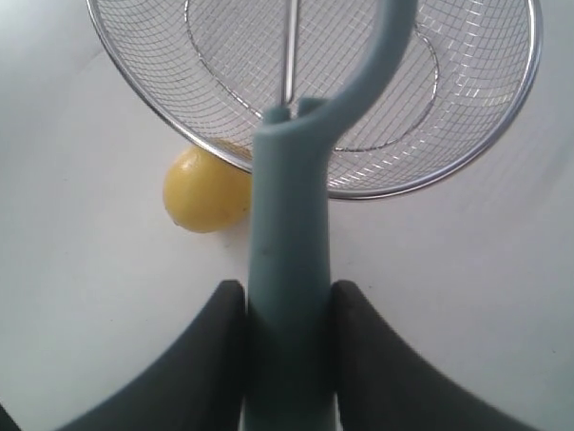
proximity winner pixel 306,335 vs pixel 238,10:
pixel 306,335
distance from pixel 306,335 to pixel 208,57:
0.305 m
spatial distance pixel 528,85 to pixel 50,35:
0.378 m
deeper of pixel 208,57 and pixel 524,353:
pixel 208,57
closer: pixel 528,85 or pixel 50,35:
pixel 528,85
